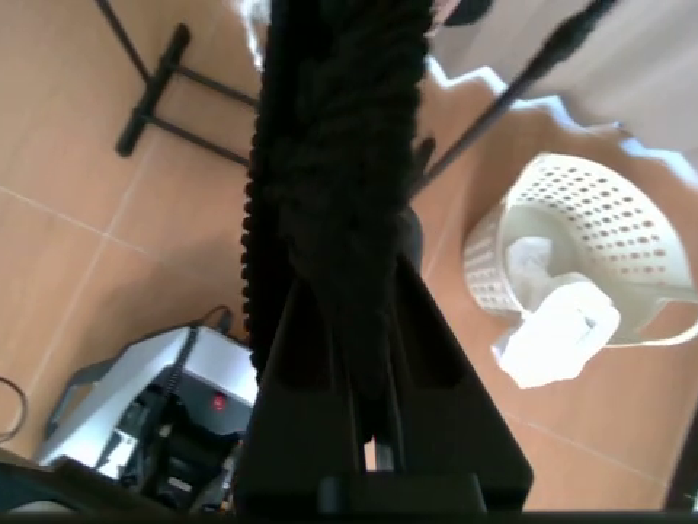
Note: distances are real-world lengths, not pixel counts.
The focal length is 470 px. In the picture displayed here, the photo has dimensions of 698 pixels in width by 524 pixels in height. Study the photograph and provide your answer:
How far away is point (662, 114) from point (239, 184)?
110.8 cm

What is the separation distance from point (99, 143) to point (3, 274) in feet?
1.428

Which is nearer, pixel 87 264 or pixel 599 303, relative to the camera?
pixel 599 303

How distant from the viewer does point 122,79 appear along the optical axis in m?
1.282

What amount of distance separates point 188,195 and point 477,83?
89.5 cm

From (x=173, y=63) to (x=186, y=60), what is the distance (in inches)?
1.78

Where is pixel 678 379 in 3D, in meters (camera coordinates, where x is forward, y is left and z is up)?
(1.393, -0.928, -0.331)

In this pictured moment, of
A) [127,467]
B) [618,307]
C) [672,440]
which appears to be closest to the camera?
[127,467]

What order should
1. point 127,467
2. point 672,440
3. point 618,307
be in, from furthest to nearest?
point 672,440 > point 618,307 > point 127,467

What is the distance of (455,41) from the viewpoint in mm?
1235

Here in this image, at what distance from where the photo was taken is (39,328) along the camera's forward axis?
46.93 inches

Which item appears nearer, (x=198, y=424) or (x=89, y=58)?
(x=198, y=424)

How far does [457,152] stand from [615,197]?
0.493 metres

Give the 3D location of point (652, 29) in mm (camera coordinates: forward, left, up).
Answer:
(1027, -633, 486)

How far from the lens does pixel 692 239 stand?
1443mm

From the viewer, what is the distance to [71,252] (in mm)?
1226

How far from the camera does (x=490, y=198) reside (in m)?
1.378

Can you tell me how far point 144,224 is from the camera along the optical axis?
1260mm

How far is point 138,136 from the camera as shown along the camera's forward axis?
1.266 m

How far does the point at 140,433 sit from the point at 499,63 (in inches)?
51.51

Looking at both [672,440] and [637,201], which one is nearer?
[637,201]

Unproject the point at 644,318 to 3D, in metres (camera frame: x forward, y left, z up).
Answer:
(1.074, -0.645, -0.122)

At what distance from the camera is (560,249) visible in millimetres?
1345
